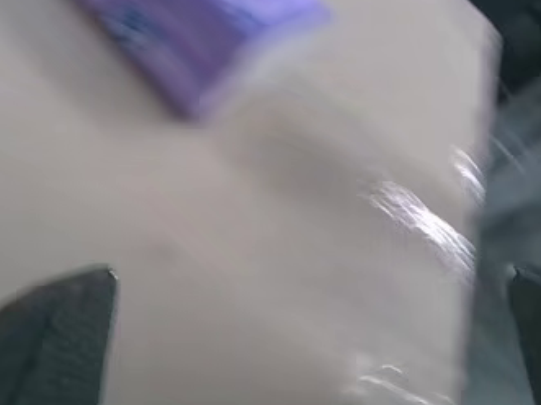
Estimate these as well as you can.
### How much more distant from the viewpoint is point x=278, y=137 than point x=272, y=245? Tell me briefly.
About 4.7 cm.

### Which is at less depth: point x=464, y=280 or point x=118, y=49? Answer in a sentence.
Pretty sure it's point x=118, y=49.

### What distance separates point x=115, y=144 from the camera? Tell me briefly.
Estimated at 25.5 cm.

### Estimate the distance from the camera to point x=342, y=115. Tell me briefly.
About 37.4 cm from the camera.

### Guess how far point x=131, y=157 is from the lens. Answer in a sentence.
Its depth is about 25.7 cm.

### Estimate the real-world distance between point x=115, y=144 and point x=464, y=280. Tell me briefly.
Roughly 20.2 cm in a straight line.

